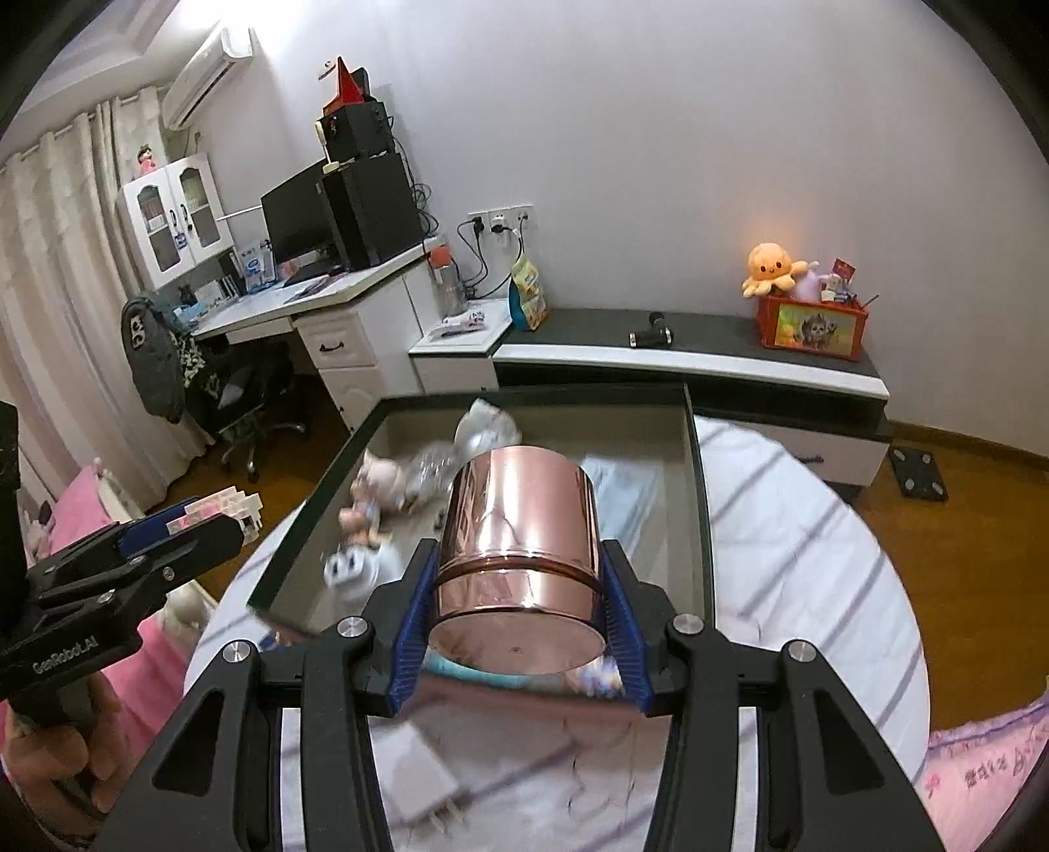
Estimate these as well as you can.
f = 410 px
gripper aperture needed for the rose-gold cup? Approximately 3.8 centimeters.
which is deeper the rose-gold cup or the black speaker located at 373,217 The black speaker.
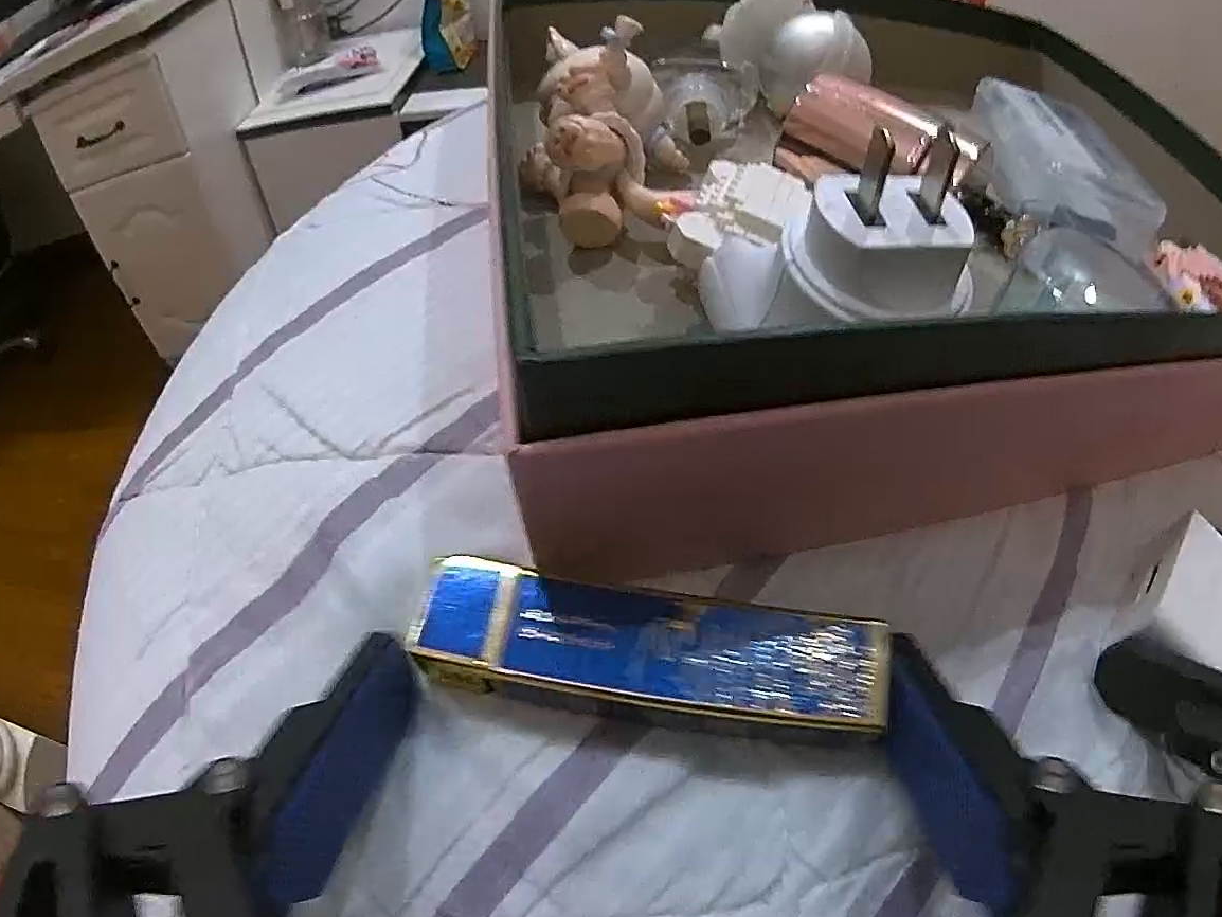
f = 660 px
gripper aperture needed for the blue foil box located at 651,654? Approximately 2.1 centimeters.
